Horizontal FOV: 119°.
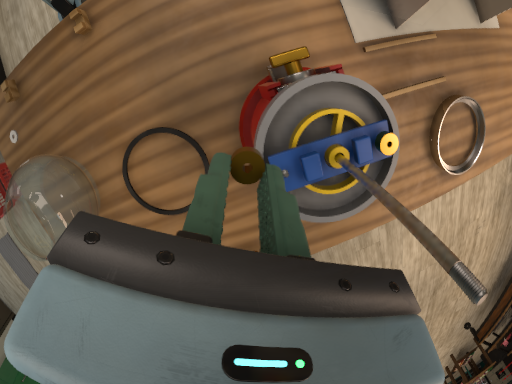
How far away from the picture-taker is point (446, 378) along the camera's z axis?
160.25 inches

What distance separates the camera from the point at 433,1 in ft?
0.852

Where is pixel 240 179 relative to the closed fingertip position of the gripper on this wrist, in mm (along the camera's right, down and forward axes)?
(-2, 5, -5)

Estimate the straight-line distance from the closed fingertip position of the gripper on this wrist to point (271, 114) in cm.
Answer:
7.5

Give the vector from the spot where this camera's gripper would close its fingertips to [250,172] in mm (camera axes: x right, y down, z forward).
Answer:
(4, 0, -7)

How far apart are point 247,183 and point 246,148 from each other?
0.069 feet

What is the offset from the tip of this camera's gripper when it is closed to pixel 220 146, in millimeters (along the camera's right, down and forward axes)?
(-46, -56, 209)

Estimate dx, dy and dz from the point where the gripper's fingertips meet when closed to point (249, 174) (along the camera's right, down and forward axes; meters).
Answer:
(0.003, 0.002, -0.006)

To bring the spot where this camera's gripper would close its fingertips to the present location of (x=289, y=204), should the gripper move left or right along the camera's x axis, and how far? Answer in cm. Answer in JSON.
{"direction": "right", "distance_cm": 2.3}

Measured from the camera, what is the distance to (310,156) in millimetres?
205

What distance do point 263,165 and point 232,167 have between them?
18 mm

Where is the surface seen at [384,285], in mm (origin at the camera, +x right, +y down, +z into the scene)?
(42, 30, 69)

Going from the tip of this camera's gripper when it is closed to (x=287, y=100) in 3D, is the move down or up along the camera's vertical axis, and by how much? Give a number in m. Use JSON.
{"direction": "up", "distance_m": 0.070}

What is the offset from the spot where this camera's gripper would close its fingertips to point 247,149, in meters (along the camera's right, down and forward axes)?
(0.002, -0.013, -0.010)

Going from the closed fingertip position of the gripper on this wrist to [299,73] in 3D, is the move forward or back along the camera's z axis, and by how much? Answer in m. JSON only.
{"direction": "forward", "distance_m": 0.070}

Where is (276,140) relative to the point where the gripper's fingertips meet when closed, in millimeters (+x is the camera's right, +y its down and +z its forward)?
(26, -36, 74)

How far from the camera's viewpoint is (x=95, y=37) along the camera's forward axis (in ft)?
0.884

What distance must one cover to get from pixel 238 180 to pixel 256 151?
0.020 m

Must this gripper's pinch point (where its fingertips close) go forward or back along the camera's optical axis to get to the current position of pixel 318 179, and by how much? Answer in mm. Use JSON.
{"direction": "forward", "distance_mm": 73}

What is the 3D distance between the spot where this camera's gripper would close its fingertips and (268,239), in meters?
0.061
